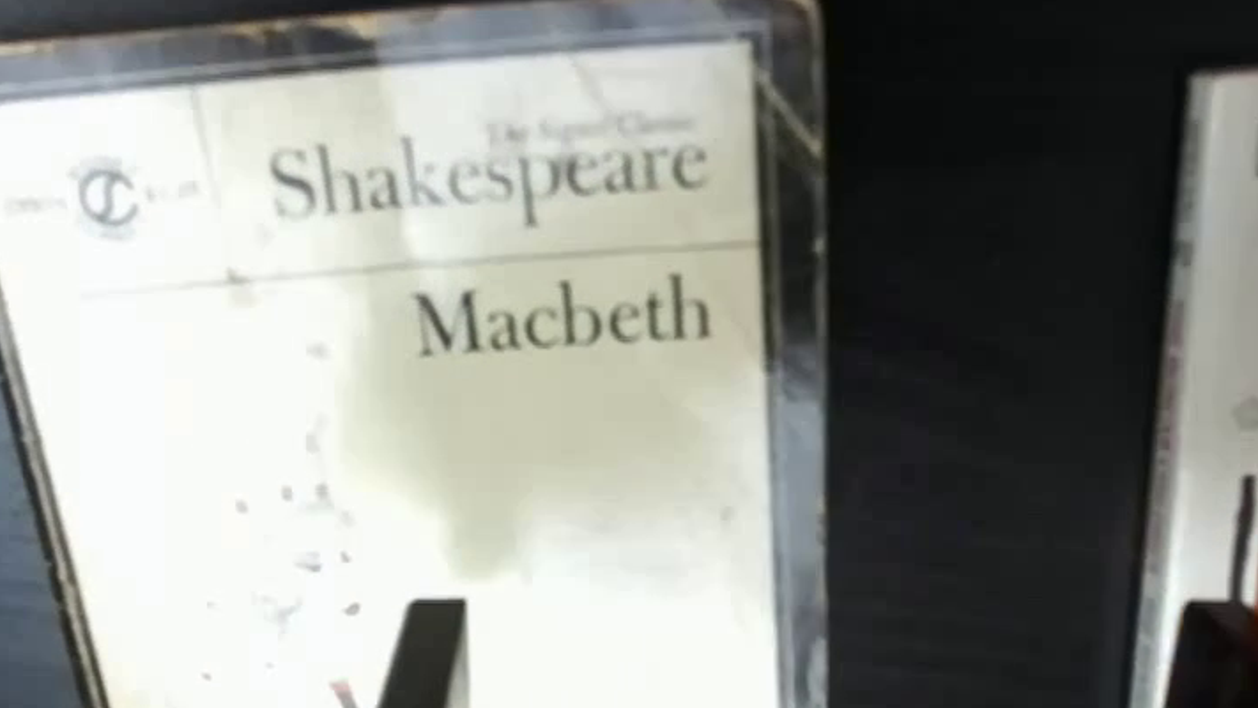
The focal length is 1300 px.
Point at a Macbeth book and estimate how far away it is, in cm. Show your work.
Pixel: (398, 246)
Edges: (42, 518), (822, 458)
Span in the image = √((822 - 42)² + (518 - 458)²) = 782 px
Actual span ≈ 11.3 cm
Depth = focal length · actual span / span in the image = 1300 · 11.3 / 782 = 18.8 cm
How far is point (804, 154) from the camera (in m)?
0.172
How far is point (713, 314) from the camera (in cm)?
18.0
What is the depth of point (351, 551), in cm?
19.1
